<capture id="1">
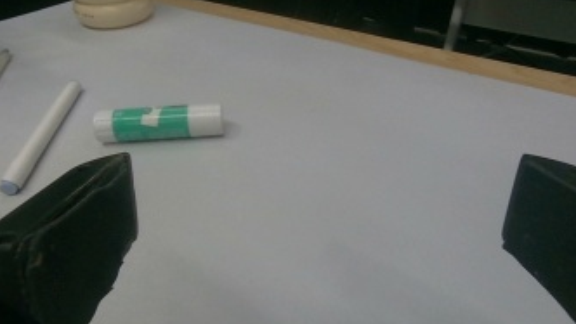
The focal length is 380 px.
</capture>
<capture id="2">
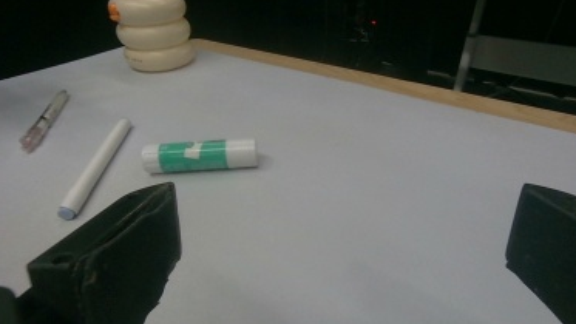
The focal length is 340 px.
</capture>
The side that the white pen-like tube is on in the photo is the left.
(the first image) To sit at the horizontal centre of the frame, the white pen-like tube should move right.
